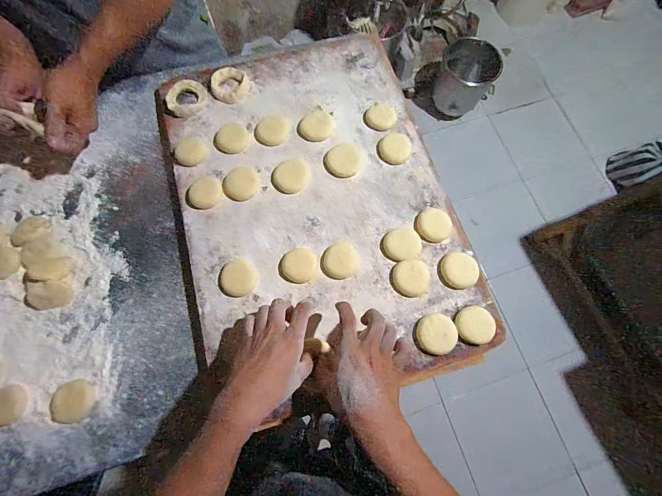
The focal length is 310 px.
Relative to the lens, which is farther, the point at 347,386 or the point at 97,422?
the point at 97,422

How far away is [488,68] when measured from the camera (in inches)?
57.14

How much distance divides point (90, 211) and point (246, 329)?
362mm

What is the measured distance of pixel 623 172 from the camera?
1505mm

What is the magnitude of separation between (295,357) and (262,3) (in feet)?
5.948

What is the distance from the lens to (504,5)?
1883 mm

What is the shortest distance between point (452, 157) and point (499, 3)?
1091 millimetres

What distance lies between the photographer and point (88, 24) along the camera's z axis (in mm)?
496

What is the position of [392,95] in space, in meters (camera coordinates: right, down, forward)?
(0.112, -0.276, 0.571)

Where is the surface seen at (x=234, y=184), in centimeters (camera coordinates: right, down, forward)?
(-15.6, -10.4, 51.1)

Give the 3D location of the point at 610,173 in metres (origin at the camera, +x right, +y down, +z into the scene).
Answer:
(1.384, -0.370, 1.560)

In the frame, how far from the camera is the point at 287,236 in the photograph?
0.488 m

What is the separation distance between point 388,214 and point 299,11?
5.160 feet

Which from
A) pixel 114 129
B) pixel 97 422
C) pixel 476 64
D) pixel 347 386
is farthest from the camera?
pixel 476 64

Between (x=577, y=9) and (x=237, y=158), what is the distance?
235.0 cm

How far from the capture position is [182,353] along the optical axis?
1.516ft

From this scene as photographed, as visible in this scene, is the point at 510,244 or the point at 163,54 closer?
the point at 163,54

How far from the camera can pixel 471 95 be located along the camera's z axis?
1534 mm

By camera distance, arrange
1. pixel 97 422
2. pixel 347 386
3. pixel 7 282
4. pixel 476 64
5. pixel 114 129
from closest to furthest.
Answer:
pixel 347 386 < pixel 97 422 < pixel 7 282 < pixel 114 129 < pixel 476 64

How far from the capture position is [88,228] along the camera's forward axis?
51.5 cm

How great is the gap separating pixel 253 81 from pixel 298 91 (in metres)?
0.085

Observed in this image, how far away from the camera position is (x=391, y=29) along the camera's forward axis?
148.2 centimetres

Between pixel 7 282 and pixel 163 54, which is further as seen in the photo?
pixel 163 54
